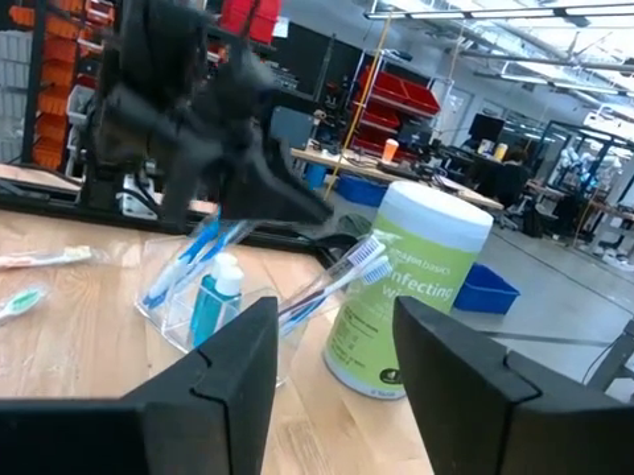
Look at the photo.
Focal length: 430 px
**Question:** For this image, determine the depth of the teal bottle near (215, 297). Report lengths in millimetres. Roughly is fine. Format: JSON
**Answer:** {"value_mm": 394}

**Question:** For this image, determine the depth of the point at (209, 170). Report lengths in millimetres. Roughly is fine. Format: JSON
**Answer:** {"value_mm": 304}

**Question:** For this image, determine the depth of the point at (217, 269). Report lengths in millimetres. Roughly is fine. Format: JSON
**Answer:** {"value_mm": 408}

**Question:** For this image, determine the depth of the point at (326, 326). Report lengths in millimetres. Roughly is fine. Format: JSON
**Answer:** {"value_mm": 556}

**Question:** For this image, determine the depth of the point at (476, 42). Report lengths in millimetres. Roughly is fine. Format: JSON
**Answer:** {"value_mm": 5704}

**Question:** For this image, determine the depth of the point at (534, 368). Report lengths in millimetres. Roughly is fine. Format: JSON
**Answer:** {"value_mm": 69}

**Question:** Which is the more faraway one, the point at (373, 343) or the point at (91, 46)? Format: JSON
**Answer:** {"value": "point at (91, 46)"}

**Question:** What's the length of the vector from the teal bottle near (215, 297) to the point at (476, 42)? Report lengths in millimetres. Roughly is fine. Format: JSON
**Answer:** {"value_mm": 6308}

